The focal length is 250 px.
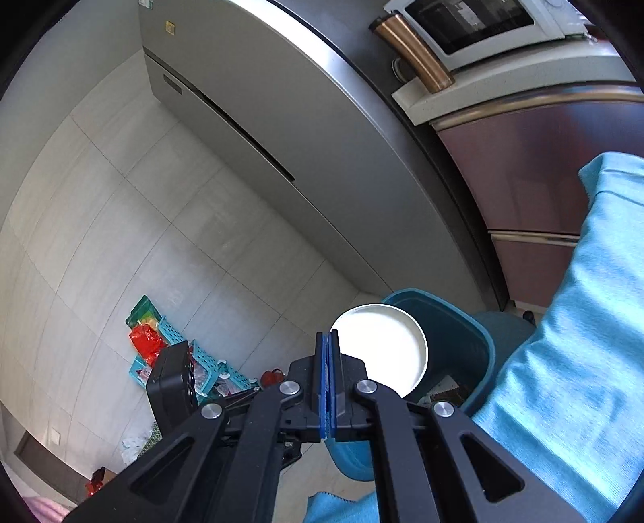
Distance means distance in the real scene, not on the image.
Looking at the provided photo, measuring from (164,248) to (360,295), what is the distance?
3.760ft

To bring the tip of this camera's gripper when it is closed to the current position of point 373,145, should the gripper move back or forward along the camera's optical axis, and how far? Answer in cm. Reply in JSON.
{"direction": "forward", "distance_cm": 33.6}

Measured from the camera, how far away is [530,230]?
42.5cm

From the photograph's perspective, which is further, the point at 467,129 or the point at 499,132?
the point at 467,129

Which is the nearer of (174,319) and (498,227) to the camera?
(498,227)

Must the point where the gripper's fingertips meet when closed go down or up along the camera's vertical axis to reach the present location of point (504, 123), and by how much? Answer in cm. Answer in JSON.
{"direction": "up", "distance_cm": 31.6}

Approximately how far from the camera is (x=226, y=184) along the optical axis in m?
1.146

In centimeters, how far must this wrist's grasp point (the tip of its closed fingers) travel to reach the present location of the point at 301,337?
132.9

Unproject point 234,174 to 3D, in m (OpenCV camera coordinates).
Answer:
(-0.466, -0.545, 1.152)

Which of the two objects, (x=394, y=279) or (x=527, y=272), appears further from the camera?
(x=394, y=279)

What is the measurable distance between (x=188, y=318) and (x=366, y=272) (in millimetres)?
928

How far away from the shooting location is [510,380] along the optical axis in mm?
107

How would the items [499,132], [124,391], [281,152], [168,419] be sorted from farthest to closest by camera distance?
[124,391] > [281,152] > [499,132] > [168,419]

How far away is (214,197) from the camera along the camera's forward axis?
1.129 m

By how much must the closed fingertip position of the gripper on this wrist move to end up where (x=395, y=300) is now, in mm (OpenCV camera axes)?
(96, -7, 191)

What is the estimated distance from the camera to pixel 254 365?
1.308m

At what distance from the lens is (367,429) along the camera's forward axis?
0.069m

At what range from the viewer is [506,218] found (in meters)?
0.464

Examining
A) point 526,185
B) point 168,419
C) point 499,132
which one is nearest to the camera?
point 168,419

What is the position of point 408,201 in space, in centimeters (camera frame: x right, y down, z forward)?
(20.5, -18.7, 55.1)

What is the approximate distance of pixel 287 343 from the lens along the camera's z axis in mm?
1384

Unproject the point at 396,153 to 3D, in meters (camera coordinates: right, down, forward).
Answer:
(0.150, -0.257, 0.446)

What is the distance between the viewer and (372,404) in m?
0.075

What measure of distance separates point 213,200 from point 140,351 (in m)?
0.827

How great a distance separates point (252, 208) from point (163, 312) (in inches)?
28.34

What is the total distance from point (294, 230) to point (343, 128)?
875 millimetres

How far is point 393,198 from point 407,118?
0.211 meters
